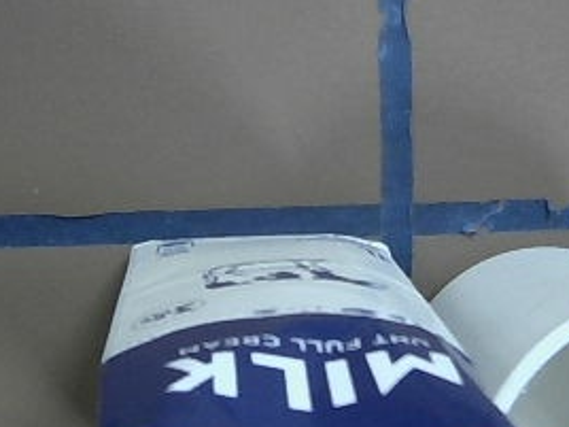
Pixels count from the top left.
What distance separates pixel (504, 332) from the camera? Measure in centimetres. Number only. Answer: 23.7
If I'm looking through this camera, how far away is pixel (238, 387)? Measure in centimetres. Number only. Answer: 17.0
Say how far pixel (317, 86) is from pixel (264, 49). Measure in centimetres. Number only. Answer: 1.9
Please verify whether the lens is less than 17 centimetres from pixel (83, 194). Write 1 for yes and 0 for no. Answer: 0
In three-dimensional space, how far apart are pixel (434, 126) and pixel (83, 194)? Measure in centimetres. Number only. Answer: 10.6
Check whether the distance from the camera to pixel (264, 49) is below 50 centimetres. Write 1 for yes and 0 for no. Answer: 1
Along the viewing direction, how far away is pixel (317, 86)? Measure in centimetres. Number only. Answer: 29.2
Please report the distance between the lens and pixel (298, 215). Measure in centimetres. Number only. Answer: 29.6
